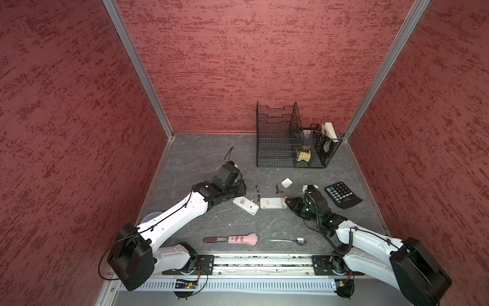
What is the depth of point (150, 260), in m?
0.422
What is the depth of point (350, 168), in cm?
107.3
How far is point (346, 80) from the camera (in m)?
0.979
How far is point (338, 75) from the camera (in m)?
0.957
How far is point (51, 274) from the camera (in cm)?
52.3
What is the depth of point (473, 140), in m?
0.561
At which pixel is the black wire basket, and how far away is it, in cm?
(282, 141), 120.5 cm
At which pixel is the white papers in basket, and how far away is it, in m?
(327, 128), 0.998 m
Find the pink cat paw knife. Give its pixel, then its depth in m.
(251, 239), 0.796 m
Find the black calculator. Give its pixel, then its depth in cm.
(339, 192), 95.2 cm
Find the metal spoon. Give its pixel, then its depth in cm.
(301, 241), 79.0 cm
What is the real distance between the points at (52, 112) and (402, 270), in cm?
100.1
